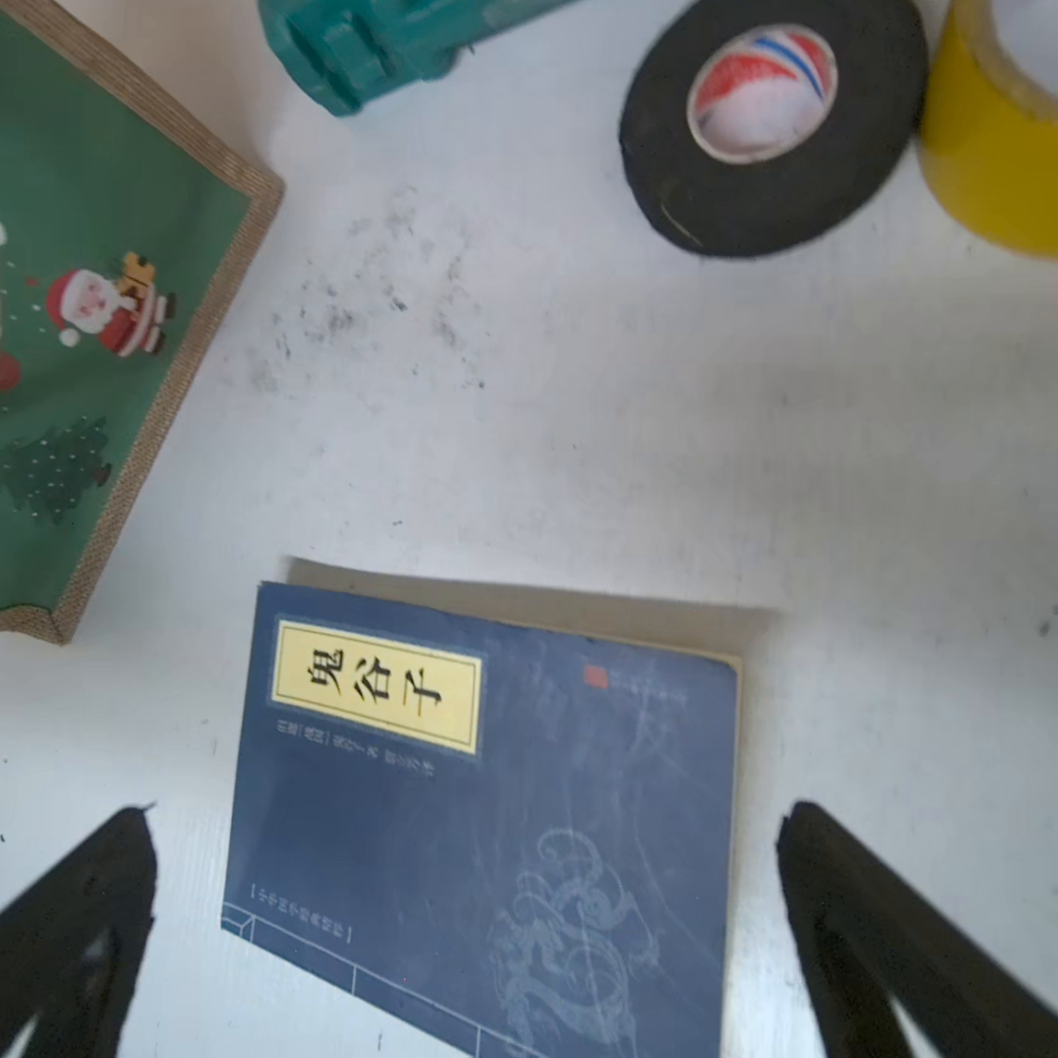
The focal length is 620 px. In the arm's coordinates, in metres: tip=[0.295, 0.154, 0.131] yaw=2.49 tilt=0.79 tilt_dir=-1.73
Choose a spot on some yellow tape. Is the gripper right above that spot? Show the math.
Yellow tape: at (1057, 182)
Spot straight below the gripper: (608, 743)
Offset right in the picture ~ 0.120 m
Offset up in the picture ~ 0.133 m
Picture right, in the arm's axes = (cos(yaw), sin(yaw)) = (cos(2.49), sin(2.49)) = (-0.795, 0.606)
Picture up, in the arm's axes = (-sin(yaw), cos(yaw)) = (-0.606, -0.795)
Move = offset right * picture right + offset up * picture up = 0.120 * (-0.795, 0.606) + 0.133 * (-0.606, -0.795) = (-0.176, -0.033) m
Target = tip + move = (0.295, 0.154) + (-0.176, -0.033) = (0.119, 0.121) m
Distance to move = sqrt((-0.176)**2 + (-0.033)**2) = 0.179 m
Lined up (within 0.02 m)? 0.179 >= 0.02, so no
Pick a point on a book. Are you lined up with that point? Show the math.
Book: at (483, 829)
Spot straight below the gripper: (608, 743)
Offset right in the picture ~ -0.043 m
Offset up in the picture ~ -0.028 m
Picture right, in the arm's axes = (cos(yaw), sin(yaw)) = (cos(2.49), sin(2.49)) = (-0.795, 0.606)
Picture up, in the arm's axes = (-sin(yaw), cos(yaw)) = (-0.606, -0.795)
Move = offset right * picture right + offset up * picture up = -0.043 * (-0.795, 0.606) + (-0.028) * (-0.606, -0.795) = (0.051, -0.004) m
Target = tip + move = (0.295, 0.154) + (0.051, -0.004) = (0.346, 0.150) m
Distance to move = sqrt(0.051**2 + (-0.004)**2) = 0.051 m
Lined up (within 0.02 m)? 0.051 >= 0.02, so no
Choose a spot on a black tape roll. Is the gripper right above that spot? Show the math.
Black tape roll: at (755, 200)
Spot straight below the gripper: (608, 743)
Offset right in the picture ~ 0.055 m
Offset up in the picture ~ 0.156 m
Picture right, in the arm's axes = (cos(yaw), sin(yaw)) = (cos(2.49), sin(2.49)) = (-0.795, 0.606)
Picture up, in the arm's axes = (-sin(yaw), cos(yaw)) = (-0.606, -0.795)
Move = offset right * picture right + offset up * picture up = 0.055 * (-0.795, 0.606) + 0.156 * (-0.606, -0.795) = (-0.138, -0.091) m
Target = tip + move = (0.295, 0.154) + (-0.138, -0.091) = (0.157, 0.063) m
Distance to move = sqrt((-0.138)**2 + (-0.091)**2) = 0.165 m
Lined up (within 0.02 m)? 0.165 >= 0.02, so no
